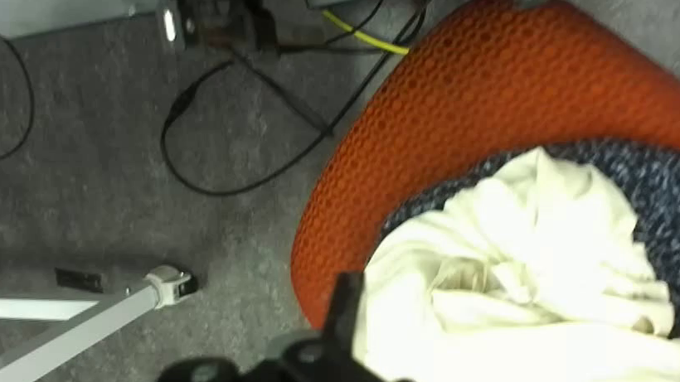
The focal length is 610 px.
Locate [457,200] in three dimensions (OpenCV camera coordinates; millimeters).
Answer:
(111, 9, 565)

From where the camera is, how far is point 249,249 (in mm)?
1364

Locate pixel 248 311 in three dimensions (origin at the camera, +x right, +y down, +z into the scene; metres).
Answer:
(-0.205, 0.275, 1.401)

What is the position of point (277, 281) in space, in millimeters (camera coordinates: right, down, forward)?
(-135, 200, 1356)

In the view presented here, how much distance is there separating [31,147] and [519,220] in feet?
4.383

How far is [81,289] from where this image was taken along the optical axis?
1.566 metres

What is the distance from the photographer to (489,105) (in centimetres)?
62.8

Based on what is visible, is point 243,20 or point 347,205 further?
point 347,205

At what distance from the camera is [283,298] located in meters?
1.360

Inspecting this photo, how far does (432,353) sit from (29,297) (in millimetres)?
1177

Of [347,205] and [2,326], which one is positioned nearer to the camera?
[347,205]

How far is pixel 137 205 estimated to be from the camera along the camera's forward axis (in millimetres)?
1451

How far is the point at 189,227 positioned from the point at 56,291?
17.52 inches

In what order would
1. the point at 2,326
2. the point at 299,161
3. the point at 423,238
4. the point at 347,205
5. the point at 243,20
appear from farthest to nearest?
1. the point at 2,326
2. the point at 299,161
3. the point at 347,205
4. the point at 423,238
5. the point at 243,20

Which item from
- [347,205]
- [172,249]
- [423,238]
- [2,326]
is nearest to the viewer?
[423,238]

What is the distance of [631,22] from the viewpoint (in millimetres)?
1003

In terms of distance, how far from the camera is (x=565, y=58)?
588mm

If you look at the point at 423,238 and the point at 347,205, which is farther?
the point at 347,205

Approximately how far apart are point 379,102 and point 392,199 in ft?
0.374

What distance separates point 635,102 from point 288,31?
33.4 cm

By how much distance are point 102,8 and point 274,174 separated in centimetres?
81.7

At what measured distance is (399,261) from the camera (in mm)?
580

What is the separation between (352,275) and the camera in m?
0.152
